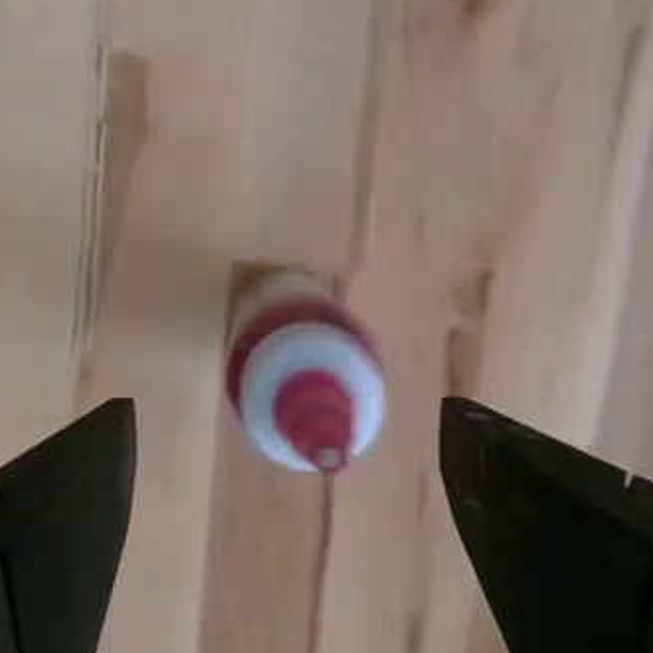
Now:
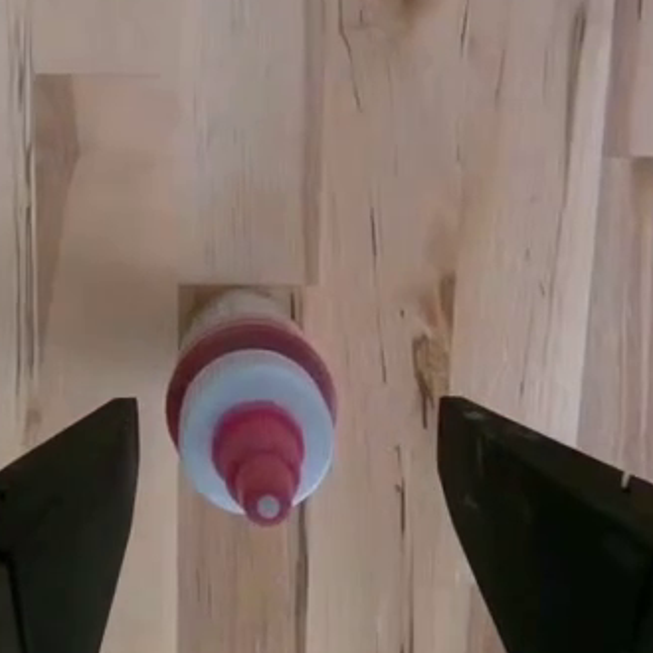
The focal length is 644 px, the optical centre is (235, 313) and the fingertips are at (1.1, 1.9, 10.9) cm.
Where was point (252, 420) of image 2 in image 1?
[313, 383]
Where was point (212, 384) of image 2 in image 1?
[275, 351]
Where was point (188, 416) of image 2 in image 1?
[251, 378]
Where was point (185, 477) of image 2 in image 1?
[243, 436]
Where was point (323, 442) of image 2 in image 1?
[374, 408]
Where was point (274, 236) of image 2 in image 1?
[324, 222]
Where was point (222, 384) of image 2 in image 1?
[284, 351]
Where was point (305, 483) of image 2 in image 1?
[358, 442]
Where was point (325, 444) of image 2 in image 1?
[376, 410]
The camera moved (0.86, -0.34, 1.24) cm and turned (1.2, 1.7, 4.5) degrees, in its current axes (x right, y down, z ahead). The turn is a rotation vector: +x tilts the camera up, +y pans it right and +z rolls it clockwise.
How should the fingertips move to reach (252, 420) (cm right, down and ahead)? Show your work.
In image 1: (313, 383)
Lens distortion: small
Corrected for the turn = (313, 383) rotated by (-1.2, -1.7, -4.5) degrees = (300, 391)
Disparity in x = 300 - 252 = 48 px
Pixels from centre = 300 - 235 = 65 px
Depth = (focal length × move right - pixels from centre × move ahead) / disparity = (644 × 0.86 - 65 × 1.24) / 48 = (553.84 - 80.6) / 48 = 473.24 / 48 = 9.9 cm
Right of the camera = (x - centre x) × depth / focal length = (252 - 235) × 9.9 / 644 = 0.3 cm
Down from the camera = (y - centre y) × depth / focal length = (420 - 313) × 9.9 / 644 = 1.6 cm
Offset = (right, down, depth) - fingertips = (0.3, 1.6, 9.9) - (1.1, 1.9, 10.9) = (-0.8, -0.3, -1.0) cm
Is that point where the fingertips would close? yes
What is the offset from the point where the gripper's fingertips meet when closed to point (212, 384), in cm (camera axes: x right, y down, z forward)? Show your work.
In image 1: (275, 351)
Lens distortion: small
Corrected for the turn = (275, 351) rotated by (-1.2, -1.7, -4.5) degrees = (259, 362)
Disparity in x = 259 - 212 = 47 px
Pixels from centre = 259 - 235 = 24 px
Depth = (focal length × move right - pixels from centre × move ahead) / disparity = (644 × 0.86 - 24 × 1.24) / 47 = (553.84 - 29.76) / 47 = 524.08 / 47 = 11.2 cm
Right of the camera = (x - centre x) × depth / focal length = (212 - 235) × 11.2 / 644 = -0.4 cm
Down from the camera = (y - centre y) × depth / focal length = (384 - 313) × 11.2 / 644 = 1.2 cm
Offset = (right, down, depth) - fingertips = (-0.4, 1.2, 11.2) - (1.1, 1.9, 10.9) = (-1.5, -0.7, 0.3) cm
Is that point where the fingertips would close? yes
